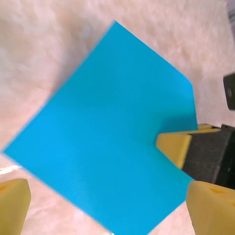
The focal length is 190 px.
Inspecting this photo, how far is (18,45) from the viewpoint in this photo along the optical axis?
0.207m

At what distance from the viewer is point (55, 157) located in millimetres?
182

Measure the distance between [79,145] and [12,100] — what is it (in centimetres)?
8.5

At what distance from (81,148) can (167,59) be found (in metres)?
0.282

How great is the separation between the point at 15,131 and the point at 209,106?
0.430 meters

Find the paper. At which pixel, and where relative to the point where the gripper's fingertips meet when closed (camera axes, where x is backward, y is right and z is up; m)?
(101, 132), offset (-0.099, -0.012, 0.020)

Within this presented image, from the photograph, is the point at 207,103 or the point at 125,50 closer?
the point at 125,50

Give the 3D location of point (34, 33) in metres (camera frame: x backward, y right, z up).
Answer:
(-0.221, -0.098, 0.099)

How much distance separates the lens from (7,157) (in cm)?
18.1

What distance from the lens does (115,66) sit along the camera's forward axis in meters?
0.196

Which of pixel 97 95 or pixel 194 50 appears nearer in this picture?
pixel 97 95

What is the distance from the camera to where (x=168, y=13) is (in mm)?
423

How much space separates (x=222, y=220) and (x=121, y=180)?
137mm

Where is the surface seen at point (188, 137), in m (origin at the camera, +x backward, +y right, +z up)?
(-0.176, 0.064, -0.018)

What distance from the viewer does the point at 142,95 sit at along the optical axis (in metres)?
0.203

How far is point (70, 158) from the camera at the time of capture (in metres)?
0.185

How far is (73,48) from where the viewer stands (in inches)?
9.92

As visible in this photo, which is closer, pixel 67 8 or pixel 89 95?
pixel 89 95
